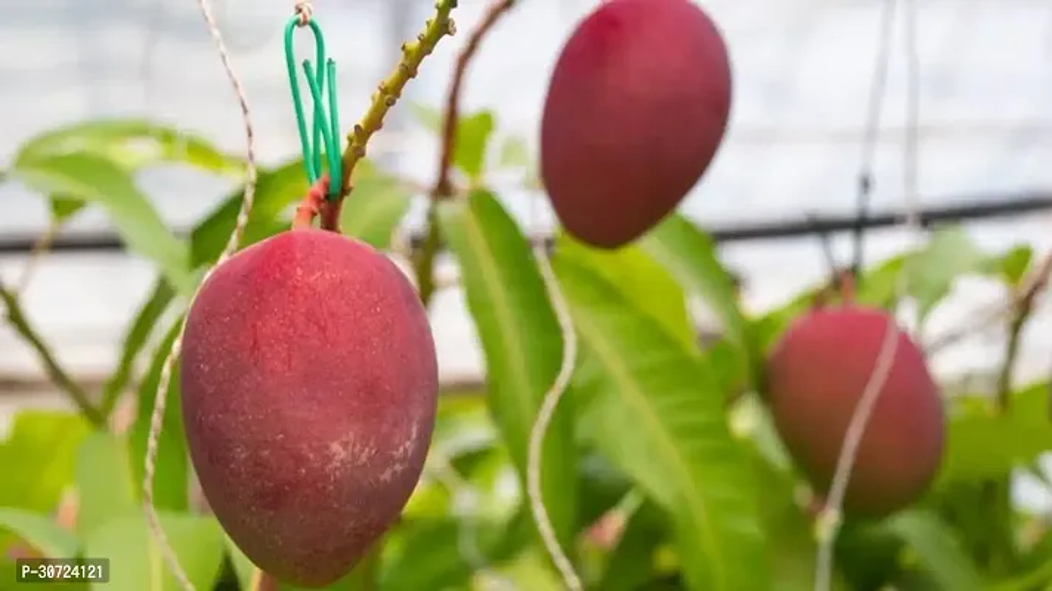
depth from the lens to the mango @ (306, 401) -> Around 22.9 inches
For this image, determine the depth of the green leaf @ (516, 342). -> Around 38.7 inches
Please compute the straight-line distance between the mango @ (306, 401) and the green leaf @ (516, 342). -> Around 16.0 inches
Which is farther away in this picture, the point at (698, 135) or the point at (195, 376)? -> The point at (698, 135)
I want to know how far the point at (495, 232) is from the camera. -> Around 39.6 inches
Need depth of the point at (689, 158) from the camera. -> Around 31.1 inches
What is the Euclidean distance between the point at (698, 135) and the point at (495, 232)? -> Around 9.3 inches
